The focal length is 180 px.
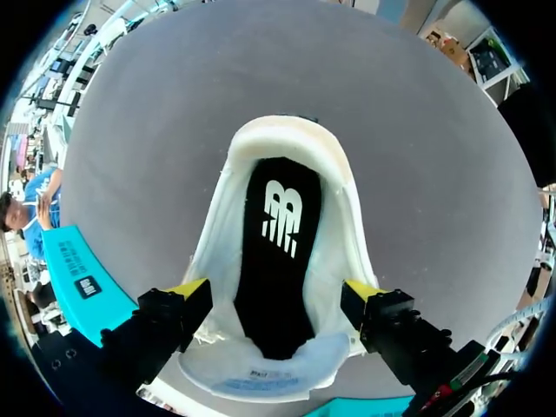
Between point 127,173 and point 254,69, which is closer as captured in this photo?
point 254,69

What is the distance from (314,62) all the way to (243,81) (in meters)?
0.09

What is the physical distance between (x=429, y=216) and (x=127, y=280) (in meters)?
0.48

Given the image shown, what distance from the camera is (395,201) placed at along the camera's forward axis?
0.16 m

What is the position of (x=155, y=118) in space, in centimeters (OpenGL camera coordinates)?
(-18.1, 14.0, -20.3)

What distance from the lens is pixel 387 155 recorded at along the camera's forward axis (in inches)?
6.30

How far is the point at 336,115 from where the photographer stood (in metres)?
0.17

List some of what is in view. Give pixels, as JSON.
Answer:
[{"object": "shoe", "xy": [339, 227]}]

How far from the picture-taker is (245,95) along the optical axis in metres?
0.18

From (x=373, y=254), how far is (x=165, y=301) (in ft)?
0.61

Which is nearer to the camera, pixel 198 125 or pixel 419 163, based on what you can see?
pixel 419 163

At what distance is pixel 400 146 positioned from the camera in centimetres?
15.6

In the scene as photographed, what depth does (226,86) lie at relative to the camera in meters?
0.18

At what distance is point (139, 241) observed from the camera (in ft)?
0.73

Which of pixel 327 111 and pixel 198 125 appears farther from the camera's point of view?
pixel 198 125

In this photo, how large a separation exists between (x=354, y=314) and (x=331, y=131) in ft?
0.53

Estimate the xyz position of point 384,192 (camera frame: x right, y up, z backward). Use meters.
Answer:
(0.110, 0.021, -0.164)

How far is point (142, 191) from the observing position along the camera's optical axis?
21.5cm
